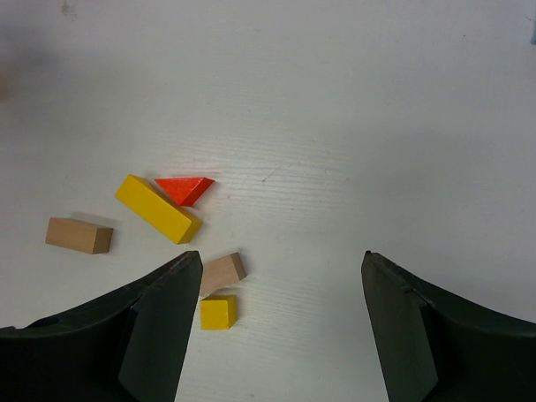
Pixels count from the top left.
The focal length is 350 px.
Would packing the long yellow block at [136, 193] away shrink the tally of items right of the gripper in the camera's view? No
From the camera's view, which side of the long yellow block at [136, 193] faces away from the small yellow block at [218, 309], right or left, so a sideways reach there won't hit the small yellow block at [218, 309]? Left
